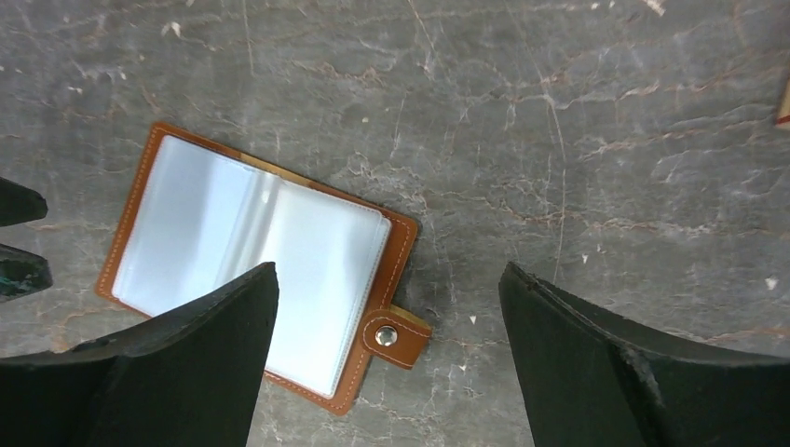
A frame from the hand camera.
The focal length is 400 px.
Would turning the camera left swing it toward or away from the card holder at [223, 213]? toward
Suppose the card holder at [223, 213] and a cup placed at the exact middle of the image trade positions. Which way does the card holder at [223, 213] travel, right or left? right
